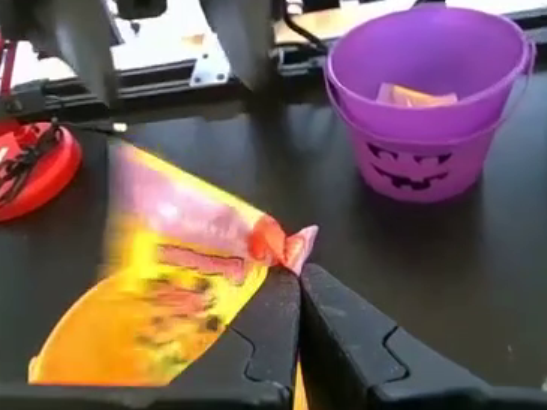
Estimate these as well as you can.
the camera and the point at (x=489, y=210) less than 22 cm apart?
no
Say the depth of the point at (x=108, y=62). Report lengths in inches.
around 4.5 in
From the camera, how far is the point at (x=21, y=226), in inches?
around 20.2 in
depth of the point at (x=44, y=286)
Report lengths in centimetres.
around 44.9 cm
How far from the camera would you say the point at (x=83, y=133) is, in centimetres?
around 60.7 cm
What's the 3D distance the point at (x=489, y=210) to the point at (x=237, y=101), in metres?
around 0.311 m
